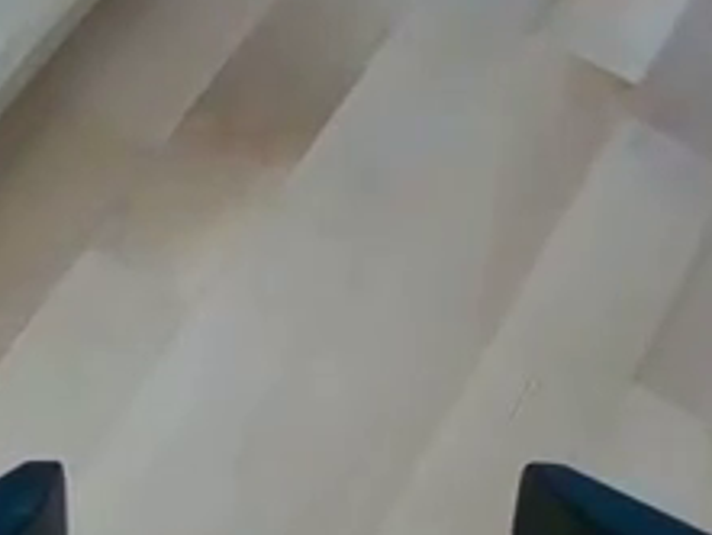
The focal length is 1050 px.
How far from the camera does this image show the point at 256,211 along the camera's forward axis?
1.266ft

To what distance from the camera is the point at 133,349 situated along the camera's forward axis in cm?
35.6

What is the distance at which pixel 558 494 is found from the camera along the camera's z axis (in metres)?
0.099

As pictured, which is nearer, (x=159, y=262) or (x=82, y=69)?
(x=159, y=262)

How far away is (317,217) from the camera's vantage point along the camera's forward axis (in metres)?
0.388

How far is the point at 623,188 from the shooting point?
408mm

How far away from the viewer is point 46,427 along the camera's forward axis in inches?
13.35

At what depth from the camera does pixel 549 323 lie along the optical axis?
1.244 feet

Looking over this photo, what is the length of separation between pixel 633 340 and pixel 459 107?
0.110 m

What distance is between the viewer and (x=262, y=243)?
38.0 centimetres

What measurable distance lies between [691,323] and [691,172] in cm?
6.3

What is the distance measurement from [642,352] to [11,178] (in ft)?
0.772

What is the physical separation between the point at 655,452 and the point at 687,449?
11 millimetres

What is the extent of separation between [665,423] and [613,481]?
0.093 ft

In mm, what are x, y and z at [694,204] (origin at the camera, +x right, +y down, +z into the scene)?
(121, -22, 408)

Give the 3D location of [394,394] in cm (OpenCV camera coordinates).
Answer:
(1.2, 4.4, 36.0)

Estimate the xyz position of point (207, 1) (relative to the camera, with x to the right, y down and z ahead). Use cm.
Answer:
(-6.1, -10.7, 42.7)

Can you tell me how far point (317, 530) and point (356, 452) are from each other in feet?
0.096

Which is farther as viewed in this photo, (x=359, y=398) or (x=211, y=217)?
(x=211, y=217)

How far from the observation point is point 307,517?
1.105 feet
